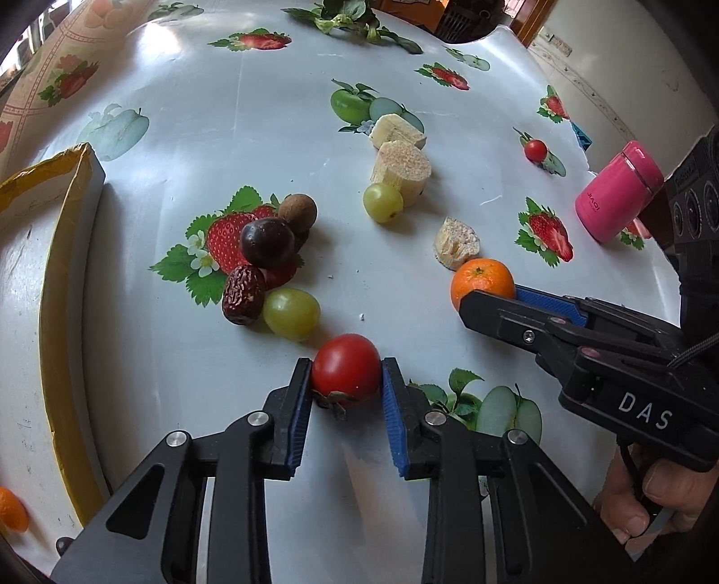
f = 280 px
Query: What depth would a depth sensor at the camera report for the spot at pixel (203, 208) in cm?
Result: 15.0 cm
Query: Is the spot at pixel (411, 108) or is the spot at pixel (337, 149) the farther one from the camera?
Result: the spot at pixel (411, 108)
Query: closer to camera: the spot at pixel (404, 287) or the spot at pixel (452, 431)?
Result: the spot at pixel (452, 431)
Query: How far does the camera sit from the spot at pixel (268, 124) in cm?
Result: 18.2 cm
